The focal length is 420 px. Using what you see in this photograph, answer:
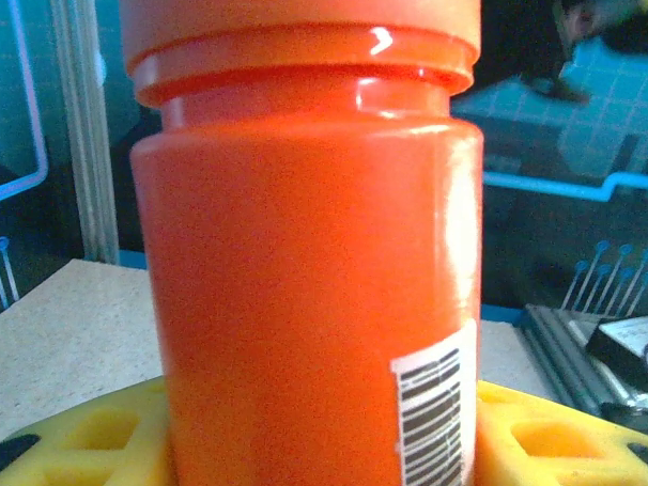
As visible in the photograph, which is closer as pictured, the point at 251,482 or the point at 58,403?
the point at 251,482

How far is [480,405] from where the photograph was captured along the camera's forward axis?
0.071 m

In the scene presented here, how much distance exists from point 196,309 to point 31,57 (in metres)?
0.635

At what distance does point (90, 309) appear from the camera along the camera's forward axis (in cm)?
55.7

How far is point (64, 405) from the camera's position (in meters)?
0.417

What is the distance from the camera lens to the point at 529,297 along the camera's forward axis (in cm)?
69.2

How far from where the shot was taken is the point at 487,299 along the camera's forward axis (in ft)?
2.298

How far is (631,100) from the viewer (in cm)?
56.0

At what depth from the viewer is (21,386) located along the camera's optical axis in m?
0.432

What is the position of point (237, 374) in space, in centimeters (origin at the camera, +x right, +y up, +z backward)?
(-1.0, -1.6, -5.0)

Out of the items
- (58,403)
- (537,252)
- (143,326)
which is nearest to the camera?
(58,403)

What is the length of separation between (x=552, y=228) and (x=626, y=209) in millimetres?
107

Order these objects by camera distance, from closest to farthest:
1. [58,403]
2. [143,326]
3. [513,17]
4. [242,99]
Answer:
[242,99] → [513,17] → [58,403] → [143,326]

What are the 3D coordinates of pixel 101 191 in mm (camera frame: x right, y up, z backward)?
(-356, 82, -661)

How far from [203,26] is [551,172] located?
0.666 meters

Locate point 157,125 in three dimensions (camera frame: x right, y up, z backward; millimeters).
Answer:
(-251, 178, -626)

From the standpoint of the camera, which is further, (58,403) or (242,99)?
(58,403)

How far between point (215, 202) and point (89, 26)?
66.9cm

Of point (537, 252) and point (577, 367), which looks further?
point (537, 252)

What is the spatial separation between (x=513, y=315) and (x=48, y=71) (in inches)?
31.03

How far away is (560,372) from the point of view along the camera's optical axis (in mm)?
569

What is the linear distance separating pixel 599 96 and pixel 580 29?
497 mm

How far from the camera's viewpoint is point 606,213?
2.046 feet
